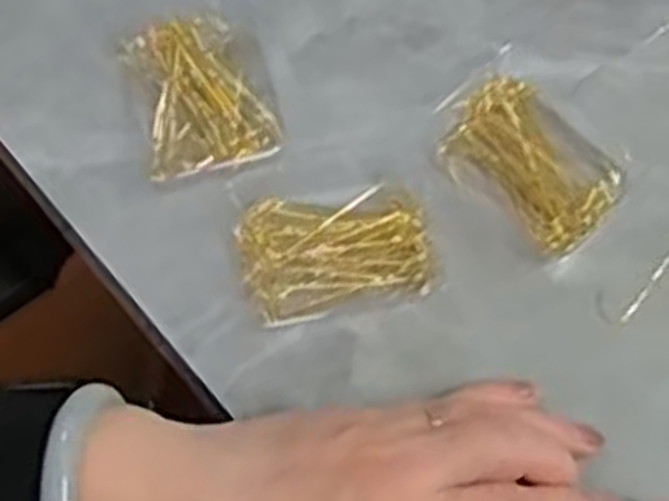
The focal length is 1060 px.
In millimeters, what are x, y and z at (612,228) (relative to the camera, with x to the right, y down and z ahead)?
(108, -8, 413)

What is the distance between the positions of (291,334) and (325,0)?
0.476 ft

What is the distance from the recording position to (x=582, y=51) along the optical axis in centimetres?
44.5

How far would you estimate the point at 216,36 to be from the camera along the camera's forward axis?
432 millimetres

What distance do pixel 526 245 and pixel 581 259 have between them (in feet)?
0.070

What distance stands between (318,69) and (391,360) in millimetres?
124

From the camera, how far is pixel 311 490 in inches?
12.80

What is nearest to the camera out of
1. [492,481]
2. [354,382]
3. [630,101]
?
[492,481]

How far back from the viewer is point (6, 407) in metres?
0.343

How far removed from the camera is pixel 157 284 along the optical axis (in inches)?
16.01

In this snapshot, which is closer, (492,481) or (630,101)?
(492,481)

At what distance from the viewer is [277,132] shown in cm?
41.5

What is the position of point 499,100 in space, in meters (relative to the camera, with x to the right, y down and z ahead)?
(0.065, -0.060, 0.423)

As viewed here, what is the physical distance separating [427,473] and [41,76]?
0.235 metres

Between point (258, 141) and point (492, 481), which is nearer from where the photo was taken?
point (492, 481)

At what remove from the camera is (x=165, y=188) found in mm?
416

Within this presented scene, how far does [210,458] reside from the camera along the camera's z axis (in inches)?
13.20

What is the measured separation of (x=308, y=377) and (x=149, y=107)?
127 millimetres

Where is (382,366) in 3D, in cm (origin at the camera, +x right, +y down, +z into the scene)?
(1.8, 4.3, 39.6)

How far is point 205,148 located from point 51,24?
0.101 metres

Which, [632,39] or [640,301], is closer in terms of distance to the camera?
[640,301]

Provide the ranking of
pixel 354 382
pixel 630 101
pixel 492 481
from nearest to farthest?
pixel 492 481 < pixel 354 382 < pixel 630 101

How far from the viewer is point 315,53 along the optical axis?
0.435 m
